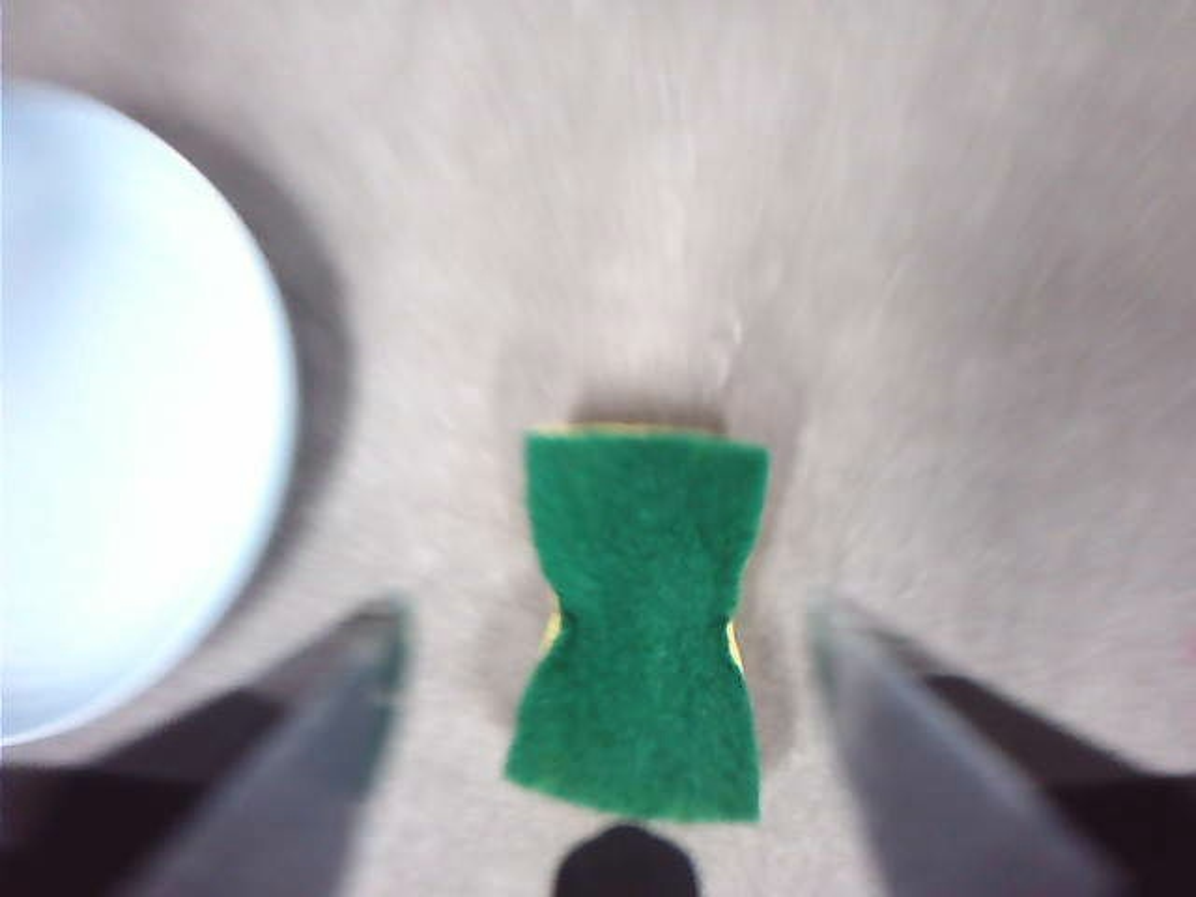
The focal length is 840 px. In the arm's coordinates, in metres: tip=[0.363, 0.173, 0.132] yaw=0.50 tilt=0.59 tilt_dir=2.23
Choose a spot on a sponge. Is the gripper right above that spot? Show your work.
Sponge: pixel (645, 619)
Going straight down, the gripper lands at: (642, 615)
Offset right in the image ≈ 0.000 m
Offset up in the image ≈ -0.001 m
Image right, in the arm's axes = (cos(yaw), sin(yaw)) = (cos(0.50), sin(0.50)) = (0.878, 0.479)
Image up, in the arm's axes = (-sin(yaw), cos(yaw)) = (-0.479, 0.878)
Move = offset right × image right + offset up × image up = 0.000 × (0.878, 0.479) + (-0.001) × (-0.479, 0.878) = (0.000, -0.001) m
Target = tip + move = (0.363, 0.173) + (0.000, -0.001) = (0.363, 0.172) m
Distance to move = √(0.000² + (-0.001)²) = 0.001 m
Lined up (within 0.02 m)? 0.001 < 0.02, so yes
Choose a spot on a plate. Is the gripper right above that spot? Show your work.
Plate: pixel (113, 413)
Going straight down, the gripper lands at: (642, 615)
Offset right in the image ≈ -0.173 m
Offset up in the image ≈ 0.061 m
Image right, in the arm's axes = (cos(yaw), sin(yaw)) = (cos(0.50), sin(0.50)) = (0.878, 0.479)
Image up, in the arm's axes = (-sin(yaw), cos(yaw)) = (-0.479, 0.878)
Move = offset right × image right + offset up × image up = -0.173 × (0.878, 0.479) + 0.061 × (-0.479, 0.878) = (-0.181, -0.029) m
Target = tip + move = (0.363, 0.173) + (-0.181, -0.029) = (0.182, 0.144) m
Distance to move = √((-0.181)² + (-0.029)²) = 0.183 m
Lined up (within 0.02 m)? 0.183 ≥ 0.02, so no
